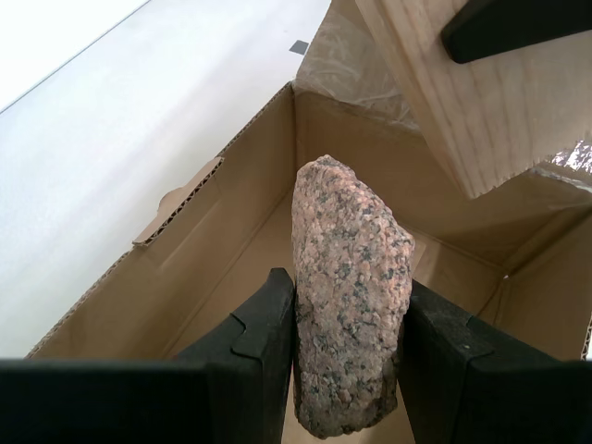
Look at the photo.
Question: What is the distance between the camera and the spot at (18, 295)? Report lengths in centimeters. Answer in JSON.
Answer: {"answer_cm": 27.4}

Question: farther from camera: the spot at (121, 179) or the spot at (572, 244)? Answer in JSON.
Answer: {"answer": "spot at (121, 179)"}

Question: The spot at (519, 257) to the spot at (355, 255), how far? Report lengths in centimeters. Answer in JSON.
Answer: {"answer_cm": 22.9}

